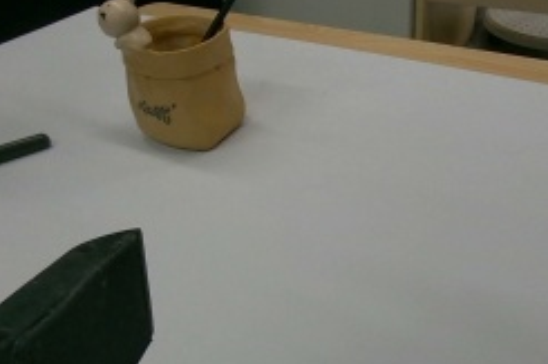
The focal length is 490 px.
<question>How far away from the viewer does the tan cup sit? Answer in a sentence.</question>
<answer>The distance from the camera to the tan cup is 13.0 inches.</answer>
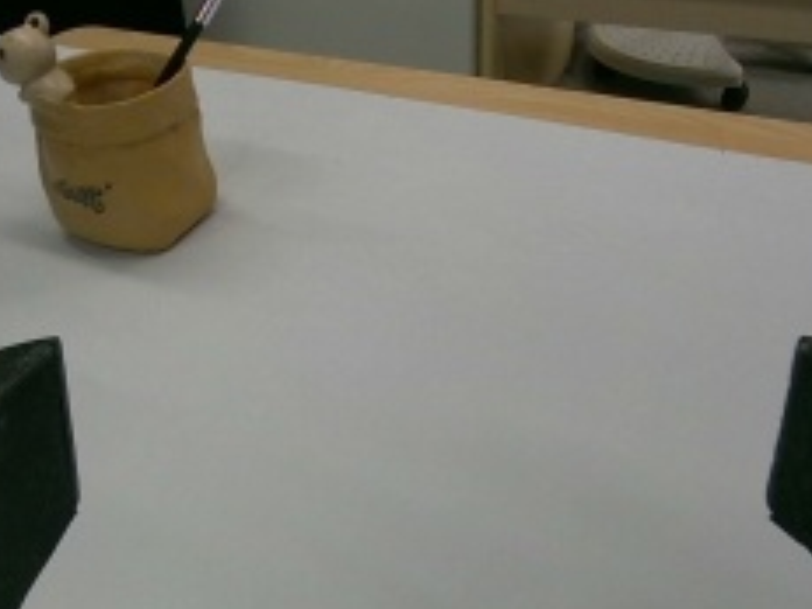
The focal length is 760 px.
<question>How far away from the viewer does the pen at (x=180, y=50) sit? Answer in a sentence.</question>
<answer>The distance from the camera to the pen at (x=180, y=50) is 13.9 inches.</answer>
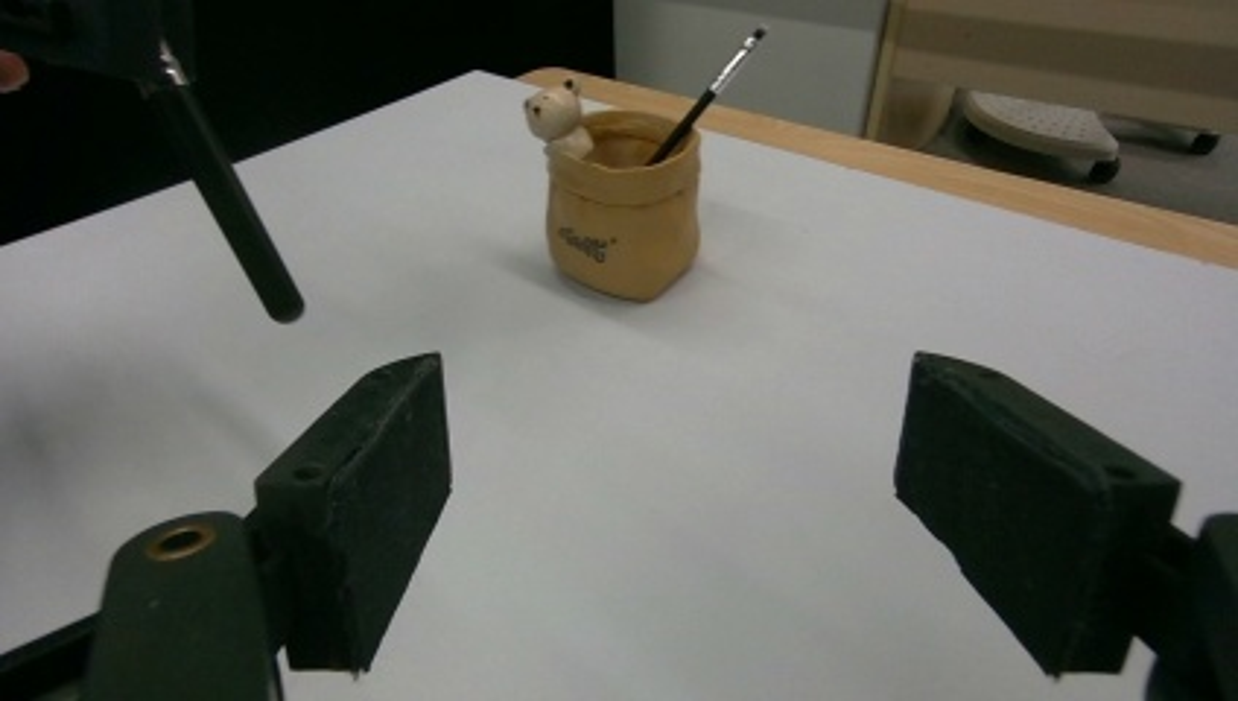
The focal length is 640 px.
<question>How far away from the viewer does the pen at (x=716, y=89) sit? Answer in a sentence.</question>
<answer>The distance from the camera to the pen at (x=716, y=89) is 12.1 inches.</answer>
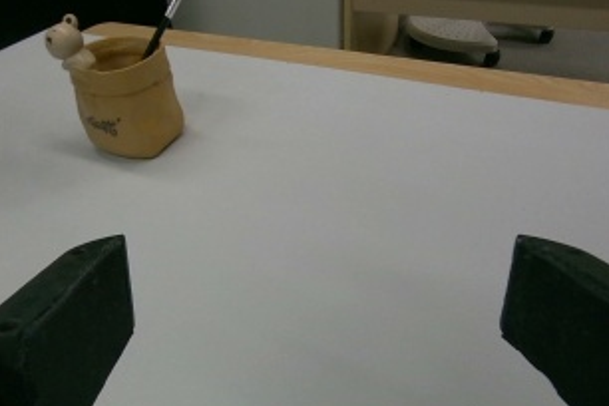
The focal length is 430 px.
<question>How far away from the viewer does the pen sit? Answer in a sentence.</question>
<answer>The distance from the camera to the pen is 13.3 inches.</answer>
